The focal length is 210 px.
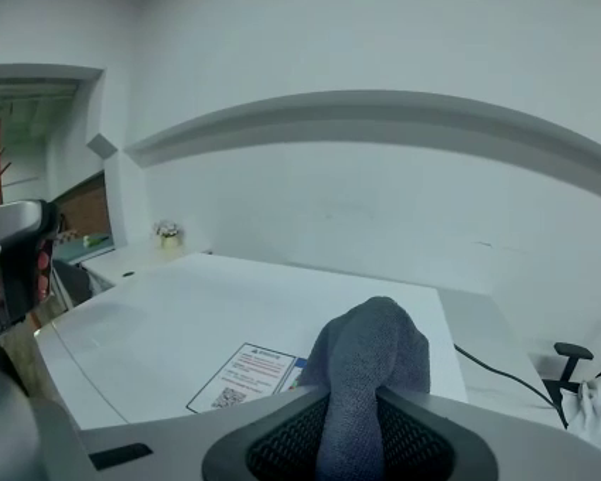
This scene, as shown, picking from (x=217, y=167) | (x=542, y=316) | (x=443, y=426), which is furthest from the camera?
(x=217, y=167)

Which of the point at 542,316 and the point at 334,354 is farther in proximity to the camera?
the point at 542,316

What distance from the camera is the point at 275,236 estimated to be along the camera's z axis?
1.141 metres

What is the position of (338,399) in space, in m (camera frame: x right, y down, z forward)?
(0.015, 0.073, 0.080)

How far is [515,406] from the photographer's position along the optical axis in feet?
0.697

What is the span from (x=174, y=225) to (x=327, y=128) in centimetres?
115.1

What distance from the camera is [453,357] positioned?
13.2 cm

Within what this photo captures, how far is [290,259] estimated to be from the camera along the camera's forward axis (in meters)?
1.126

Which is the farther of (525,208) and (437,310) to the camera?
(525,208)

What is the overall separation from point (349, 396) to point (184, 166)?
1.601 m

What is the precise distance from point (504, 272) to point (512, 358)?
1.504ft

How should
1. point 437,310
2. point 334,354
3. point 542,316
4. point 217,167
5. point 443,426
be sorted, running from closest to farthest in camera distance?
point 443,426
point 334,354
point 437,310
point 542,316
point 217,167

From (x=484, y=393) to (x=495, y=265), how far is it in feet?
2.039

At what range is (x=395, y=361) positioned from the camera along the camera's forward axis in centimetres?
9.1

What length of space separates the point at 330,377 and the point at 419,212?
86.3 cm

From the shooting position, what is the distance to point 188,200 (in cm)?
140.4

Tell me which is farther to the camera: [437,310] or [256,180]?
[256,180]

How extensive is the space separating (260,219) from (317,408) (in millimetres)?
1120

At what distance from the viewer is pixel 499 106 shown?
0.481 m

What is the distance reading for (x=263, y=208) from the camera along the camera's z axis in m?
1.138

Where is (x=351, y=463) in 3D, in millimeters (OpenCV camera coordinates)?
(16, 94, 59)

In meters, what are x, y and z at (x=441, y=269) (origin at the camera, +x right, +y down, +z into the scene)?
(0.601, 0.108, 0.776)

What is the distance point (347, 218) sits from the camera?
943 mm
